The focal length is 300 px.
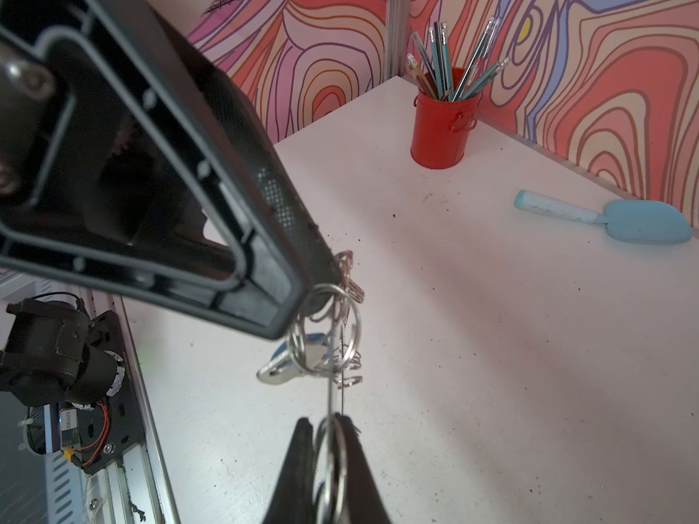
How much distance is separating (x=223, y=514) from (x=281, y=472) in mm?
331

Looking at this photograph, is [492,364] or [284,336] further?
[492,364]

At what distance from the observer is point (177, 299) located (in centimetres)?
6.1

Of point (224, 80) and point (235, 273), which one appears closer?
point (235, 273)

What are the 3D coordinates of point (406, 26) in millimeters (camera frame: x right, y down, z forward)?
(119, -486, 678)

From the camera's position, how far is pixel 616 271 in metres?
0.43

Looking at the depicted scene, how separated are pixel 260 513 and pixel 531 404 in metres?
0.31

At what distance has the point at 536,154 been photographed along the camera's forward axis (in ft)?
1.81

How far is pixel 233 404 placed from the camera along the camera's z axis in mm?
357

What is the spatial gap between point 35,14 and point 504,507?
1.375 feet

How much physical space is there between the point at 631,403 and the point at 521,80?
0.48m

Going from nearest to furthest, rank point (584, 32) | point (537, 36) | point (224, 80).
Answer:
point (224, 80)
point (584, 32)
point (537, 36)

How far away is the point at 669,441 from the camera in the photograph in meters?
0.33

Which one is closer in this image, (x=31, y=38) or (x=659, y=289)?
(x=31, y=38)

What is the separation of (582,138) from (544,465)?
1.543 feet

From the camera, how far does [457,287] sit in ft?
1.41

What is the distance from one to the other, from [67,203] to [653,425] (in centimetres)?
49.1

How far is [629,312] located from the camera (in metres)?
0.40

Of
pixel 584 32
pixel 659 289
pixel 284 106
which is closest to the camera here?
pixel 659 289

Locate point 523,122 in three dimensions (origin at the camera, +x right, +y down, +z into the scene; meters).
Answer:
(0.314, -0.241, 0.593)

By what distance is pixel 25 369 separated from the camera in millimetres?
247

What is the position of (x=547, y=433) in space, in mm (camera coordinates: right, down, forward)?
(202, 167, 336)

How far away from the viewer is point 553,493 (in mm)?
310
